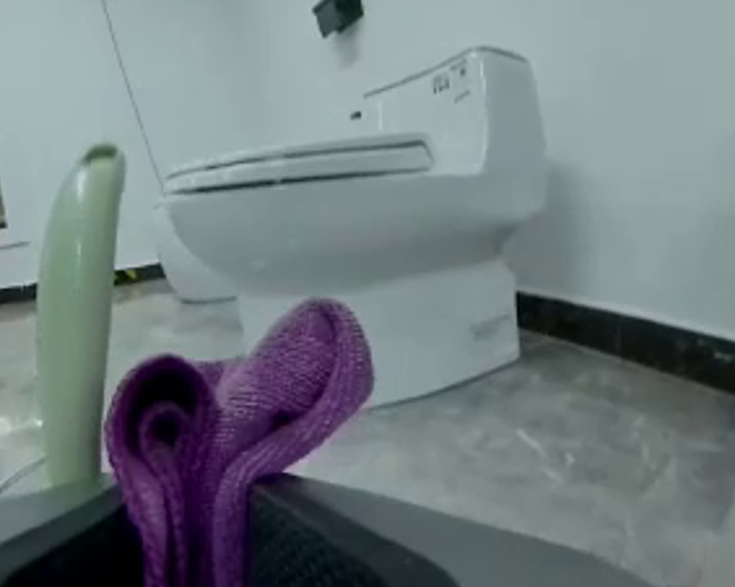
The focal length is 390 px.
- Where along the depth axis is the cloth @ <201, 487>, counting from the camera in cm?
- 8.7 centimetres.
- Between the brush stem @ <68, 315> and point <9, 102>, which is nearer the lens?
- The brush stem @ <68, 315>.
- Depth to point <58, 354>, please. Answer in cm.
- 8.5 centimetres.
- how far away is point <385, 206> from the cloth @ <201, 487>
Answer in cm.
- 54.5 centimetres.
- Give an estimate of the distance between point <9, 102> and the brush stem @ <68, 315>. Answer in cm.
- 240.9 centimetres.
